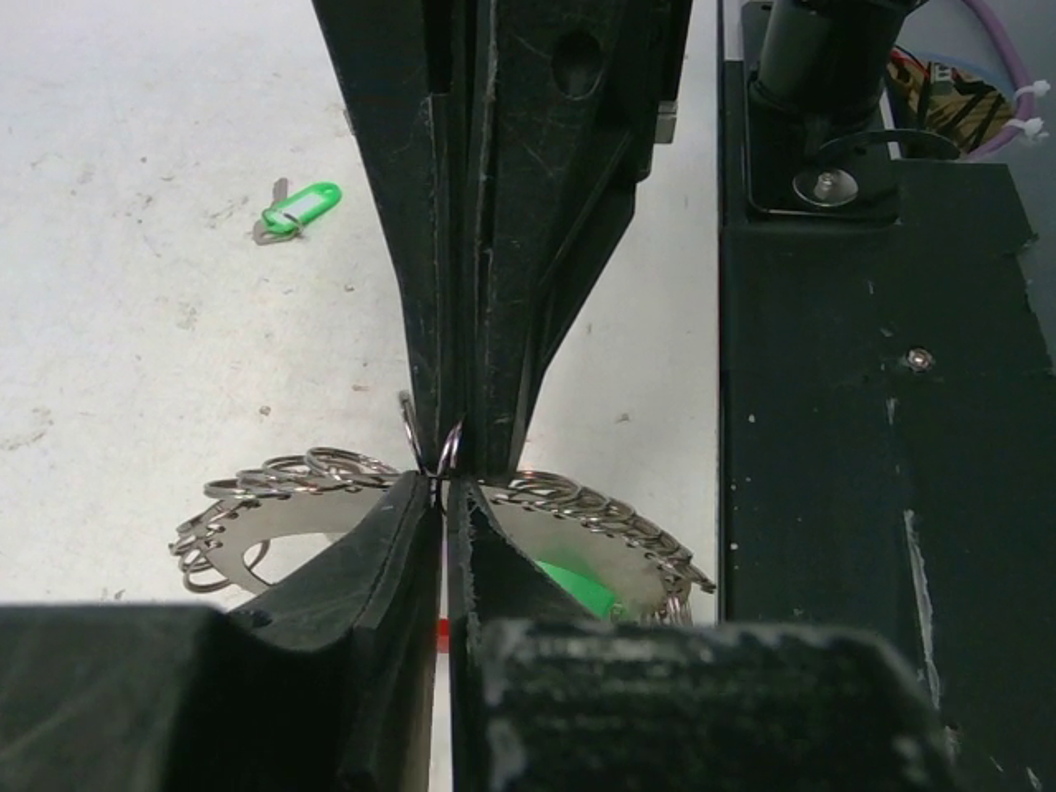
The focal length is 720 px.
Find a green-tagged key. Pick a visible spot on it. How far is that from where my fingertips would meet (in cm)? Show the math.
Where the fingertips would meet: at (440, 486), depth ≈ 14.9 cm
Green-tagged key: at (315, 198), depth ≈ 39.0 cm
Forward = object depth − fingertip depth = 39.0 − 14.9 = 24.1 cm
Right of the fingertips ≈ -7.6 cm
Down from the fingertips ≈ -13.0 cm
Total distance = √(forward² + right² + down²) = √(24.1² + (-7.6)² + (-13.0)²) = 28.4 cm
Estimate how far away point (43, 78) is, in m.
0.505
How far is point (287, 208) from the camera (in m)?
0.386
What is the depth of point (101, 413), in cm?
32.6
